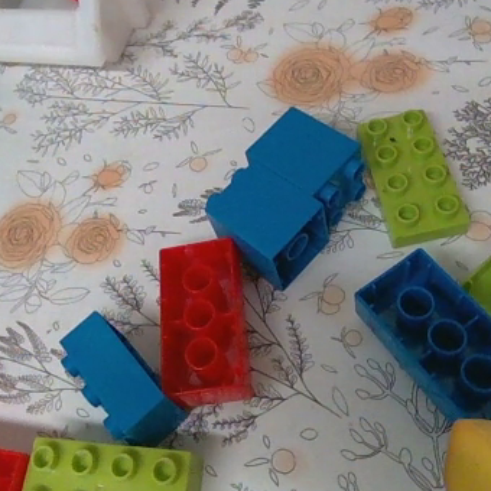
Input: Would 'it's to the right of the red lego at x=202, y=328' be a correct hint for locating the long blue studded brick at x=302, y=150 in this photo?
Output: Yes.
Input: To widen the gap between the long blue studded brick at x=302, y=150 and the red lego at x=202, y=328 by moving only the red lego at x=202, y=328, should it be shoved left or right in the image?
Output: Left.
